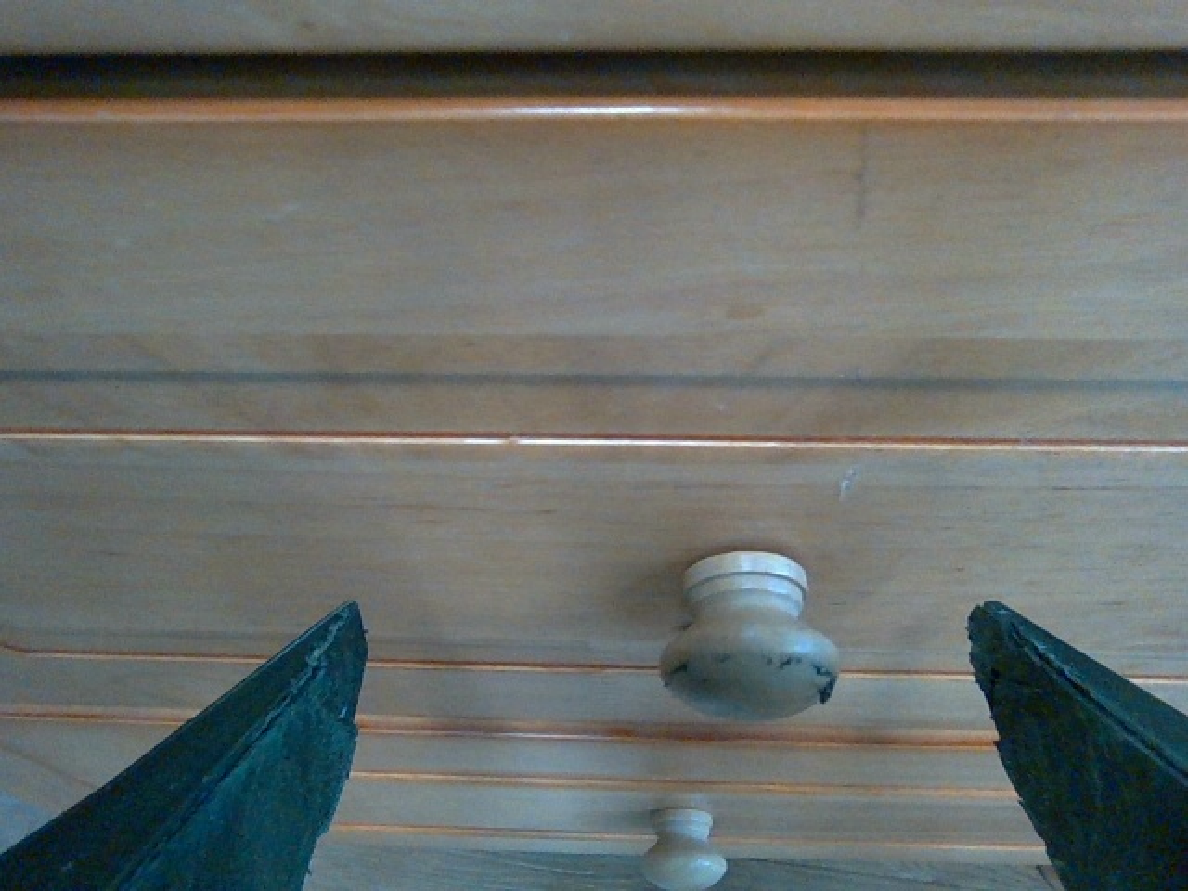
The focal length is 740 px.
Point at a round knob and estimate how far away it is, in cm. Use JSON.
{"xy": [748, 663], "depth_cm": 9.1}
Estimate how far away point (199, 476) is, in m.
0.09
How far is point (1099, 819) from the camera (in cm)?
7.6
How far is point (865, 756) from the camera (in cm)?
17.1
